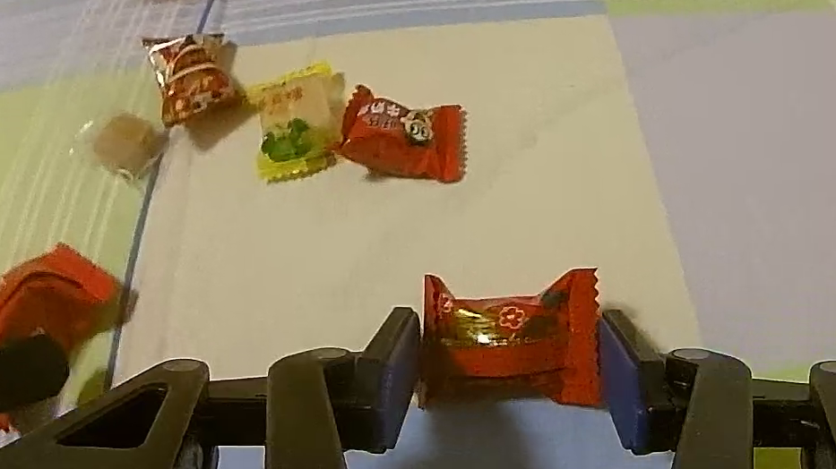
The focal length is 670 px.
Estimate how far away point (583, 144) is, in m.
0.213
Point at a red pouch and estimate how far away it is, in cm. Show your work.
Position in the image: (386, 137)
Edge pixels: (341, 123), (462, 148)
Size in the image = sqrt((462 - 341)^2 + (148 - 123)^2) = 124 px
Actual size: about 3.9 cm
Depth = focal length * actual size / size in the image = 670 * 3.9 / 124 = 21.1 cm
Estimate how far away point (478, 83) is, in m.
0.233
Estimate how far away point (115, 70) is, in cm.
25.5
